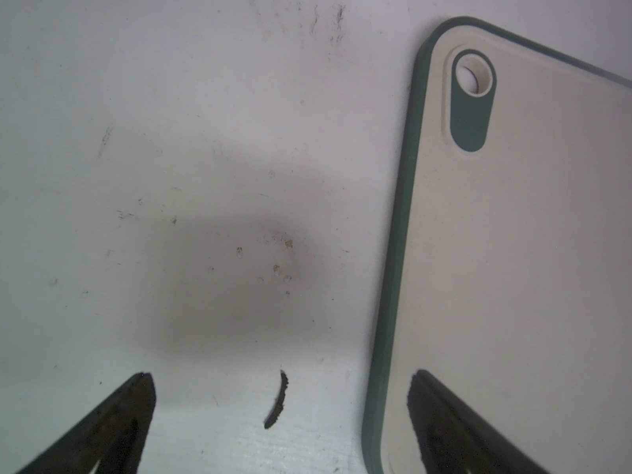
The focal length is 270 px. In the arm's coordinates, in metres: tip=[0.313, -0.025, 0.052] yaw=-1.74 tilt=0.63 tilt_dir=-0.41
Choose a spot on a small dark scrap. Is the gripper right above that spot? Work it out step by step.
Small dark scrap: pixel (281, 401)
Spot straight below the gripper: (270, 350)
Gap right in the image ≈ 0.005 m
Gap up in the image ≈ -0.024 m
Image right, in the arm's axes = (cos(yaw), sin(yaw)) = (cos(-1.74), sin(-1.74)) = (-0.168, -0.986)
Image up, in the arm's axes = (-sin(yaw), cos(yaw)) = (0.986, -0.168)
Move = gap right × image right + gap up × image up = 0.005 × (-0.168, -0.986) + (-0.024) × (0.986, -0.168) = (-0.025, -0.001) m
Goal = tip + move = (0.313, -0.025) + (-0.025, -0.001) = (0.288, -0.026) m
Length of the move = √((-0.025)² + (-0.001)²) = 0.025 m
Lined up (within 0.02 m)? 0.025 ≥ 0.02, so no
